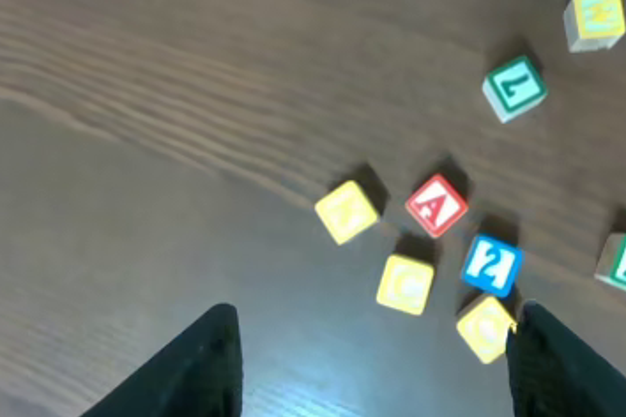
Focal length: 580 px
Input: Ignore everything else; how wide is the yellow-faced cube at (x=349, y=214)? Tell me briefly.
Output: Roughly 3.2 cm.
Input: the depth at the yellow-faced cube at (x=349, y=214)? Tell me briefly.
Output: Maybe 36.8 cm.
